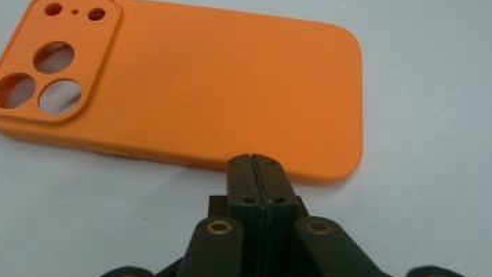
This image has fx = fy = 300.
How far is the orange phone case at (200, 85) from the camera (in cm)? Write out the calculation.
Actual size ≈ 14.9 cm
Endpoints: (0, 57), (360, 109)
Size in pixels = √((360 - 0)² + (109 - 57)²) = 364 px
Depth = focal length · actual size / size in pixels = 300 · 14.9 / 364 = 12.3 cm
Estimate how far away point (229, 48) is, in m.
0.129
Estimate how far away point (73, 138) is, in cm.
11.4
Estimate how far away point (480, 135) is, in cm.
12.4
